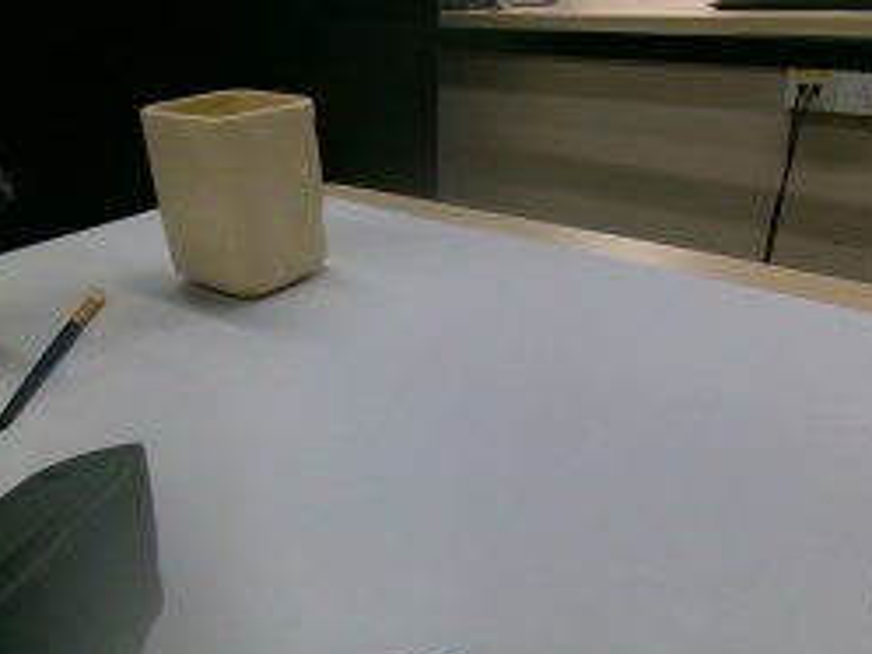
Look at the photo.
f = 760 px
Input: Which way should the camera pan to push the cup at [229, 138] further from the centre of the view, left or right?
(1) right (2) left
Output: 1
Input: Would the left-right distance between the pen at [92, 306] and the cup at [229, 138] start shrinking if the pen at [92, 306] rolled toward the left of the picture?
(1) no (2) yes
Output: 1
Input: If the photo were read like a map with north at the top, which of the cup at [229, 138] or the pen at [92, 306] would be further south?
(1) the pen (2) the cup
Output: 1
